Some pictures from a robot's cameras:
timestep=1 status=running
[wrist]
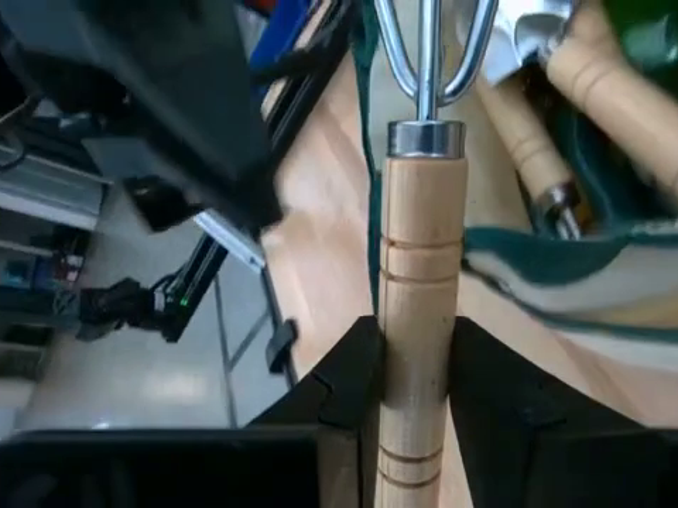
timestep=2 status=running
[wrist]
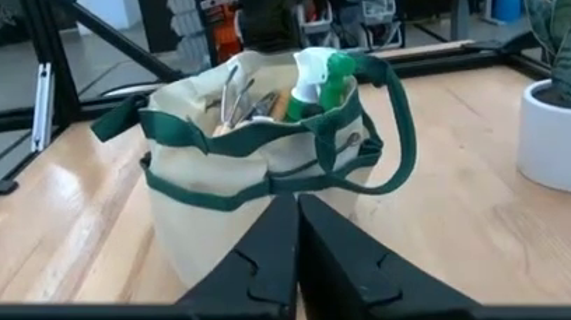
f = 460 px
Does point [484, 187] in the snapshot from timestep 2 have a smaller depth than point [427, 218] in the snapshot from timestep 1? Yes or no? No.
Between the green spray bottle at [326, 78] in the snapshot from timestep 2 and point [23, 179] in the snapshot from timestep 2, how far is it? Approximately 45.6 centimetres.
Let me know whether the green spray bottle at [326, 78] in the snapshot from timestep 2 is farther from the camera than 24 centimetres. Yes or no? Yes.
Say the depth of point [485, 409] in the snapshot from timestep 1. Approximately 7.2 centimetres.
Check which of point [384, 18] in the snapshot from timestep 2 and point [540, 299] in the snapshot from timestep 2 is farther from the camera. Point [384, 18] in the snapshot from timestep 2.
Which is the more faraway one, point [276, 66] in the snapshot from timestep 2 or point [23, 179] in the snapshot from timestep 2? Point [23, 179] in the snapshot from timestep 2.
